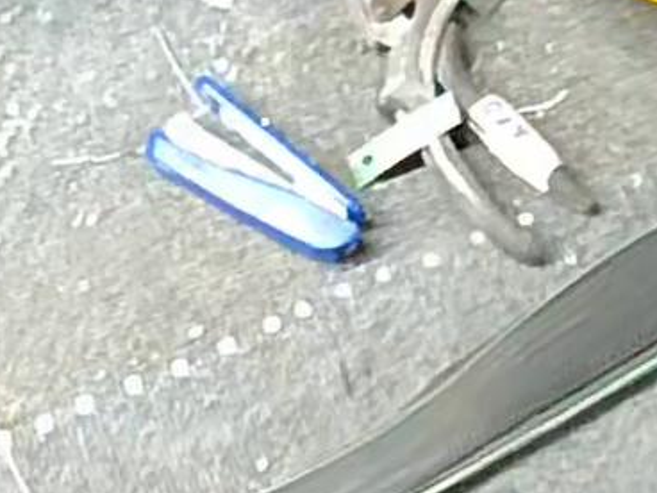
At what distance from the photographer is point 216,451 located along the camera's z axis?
580 millimetres

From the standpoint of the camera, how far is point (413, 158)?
0.595 metres

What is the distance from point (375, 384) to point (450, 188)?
104 mm

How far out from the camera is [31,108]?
625 mm

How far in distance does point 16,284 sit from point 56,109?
0.301 ft

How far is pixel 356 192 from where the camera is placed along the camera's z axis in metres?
0.595

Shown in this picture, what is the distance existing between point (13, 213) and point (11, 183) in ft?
0.052

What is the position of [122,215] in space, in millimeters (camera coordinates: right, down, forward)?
(-103, -15, 611)

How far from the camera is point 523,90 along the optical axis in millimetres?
610

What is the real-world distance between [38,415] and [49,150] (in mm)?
134

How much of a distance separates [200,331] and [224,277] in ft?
0.095

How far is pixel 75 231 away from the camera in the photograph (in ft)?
2.002

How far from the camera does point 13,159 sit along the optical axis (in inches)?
24.36

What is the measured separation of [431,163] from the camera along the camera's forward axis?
593mm

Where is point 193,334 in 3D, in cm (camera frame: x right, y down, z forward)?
(-6.6, 4.4, 59.5)

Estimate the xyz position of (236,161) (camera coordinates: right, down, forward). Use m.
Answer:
(-0.045, -0.041, 0.593)

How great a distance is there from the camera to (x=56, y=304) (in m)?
0.603

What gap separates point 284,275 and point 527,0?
0.191 m
